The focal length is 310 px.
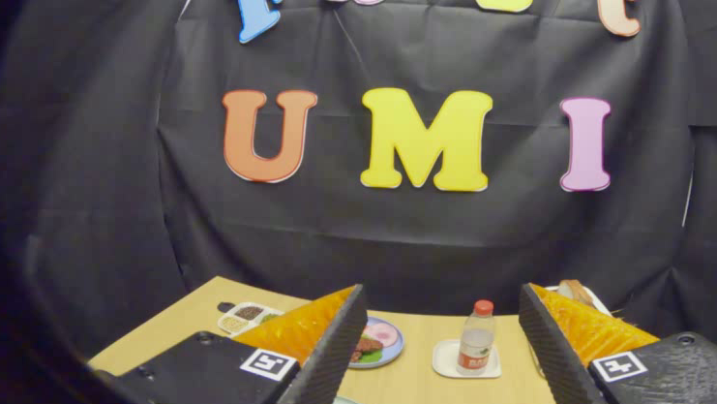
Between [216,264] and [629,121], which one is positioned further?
[216,264]

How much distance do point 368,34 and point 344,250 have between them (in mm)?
721

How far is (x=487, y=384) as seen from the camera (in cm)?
47.4

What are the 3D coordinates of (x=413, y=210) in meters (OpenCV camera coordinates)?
(0.149, 0.028, 0.845)

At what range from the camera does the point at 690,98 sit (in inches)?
18.28

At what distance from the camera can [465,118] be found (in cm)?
76.3

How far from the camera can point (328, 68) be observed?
2.739ft

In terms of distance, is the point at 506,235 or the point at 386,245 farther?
the point at 386,245

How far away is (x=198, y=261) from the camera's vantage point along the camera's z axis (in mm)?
1063

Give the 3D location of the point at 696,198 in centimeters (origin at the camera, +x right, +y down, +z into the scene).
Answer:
(95.1, 4.8, 50.1)

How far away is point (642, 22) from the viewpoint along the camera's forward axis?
48.1 cm

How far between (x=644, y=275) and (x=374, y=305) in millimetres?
871

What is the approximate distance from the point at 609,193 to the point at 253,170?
107.6 centimetres

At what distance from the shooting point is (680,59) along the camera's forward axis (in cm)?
44.1

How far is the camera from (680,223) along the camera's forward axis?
1.847 feet

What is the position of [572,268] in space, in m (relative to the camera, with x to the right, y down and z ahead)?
(0.611, 0.261, 0.758)

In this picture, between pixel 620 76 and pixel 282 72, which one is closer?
pixel 620 76

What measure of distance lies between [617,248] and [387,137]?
793mm

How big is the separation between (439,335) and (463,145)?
0.565 meters

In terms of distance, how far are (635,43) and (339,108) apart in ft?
3.083

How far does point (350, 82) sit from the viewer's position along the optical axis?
82.5 centimetres
